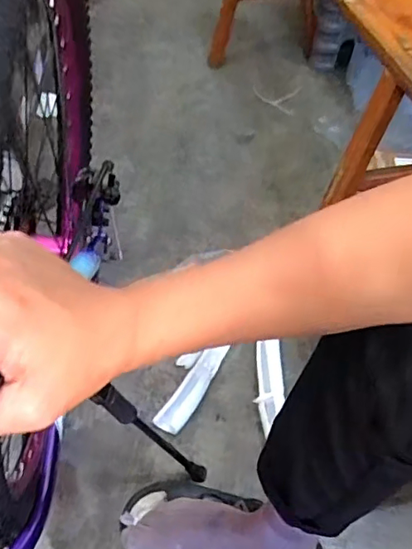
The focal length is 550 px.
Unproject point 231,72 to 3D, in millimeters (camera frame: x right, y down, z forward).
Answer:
(69, -523, 1538)

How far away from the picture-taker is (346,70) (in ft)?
4.87

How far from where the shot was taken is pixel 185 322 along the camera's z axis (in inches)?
12.02

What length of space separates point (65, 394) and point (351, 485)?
11.47 inches

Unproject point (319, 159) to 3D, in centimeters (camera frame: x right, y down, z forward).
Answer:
(27.8, -27.1, 138.6)

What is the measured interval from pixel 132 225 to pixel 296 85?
2.272ft

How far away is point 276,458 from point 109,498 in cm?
32.3

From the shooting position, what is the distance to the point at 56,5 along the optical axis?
2.085 feet

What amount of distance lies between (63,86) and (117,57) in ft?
2.81

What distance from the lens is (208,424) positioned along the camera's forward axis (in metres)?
0.84

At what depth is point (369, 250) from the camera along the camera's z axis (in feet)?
0.97

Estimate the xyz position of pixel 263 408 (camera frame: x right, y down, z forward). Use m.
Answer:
(0.092, 0.220, 0.857)

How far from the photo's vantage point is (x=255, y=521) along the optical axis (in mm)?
624

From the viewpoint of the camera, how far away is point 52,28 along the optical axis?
65.9cm

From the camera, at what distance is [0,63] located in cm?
35.5

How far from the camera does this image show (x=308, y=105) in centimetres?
144.0
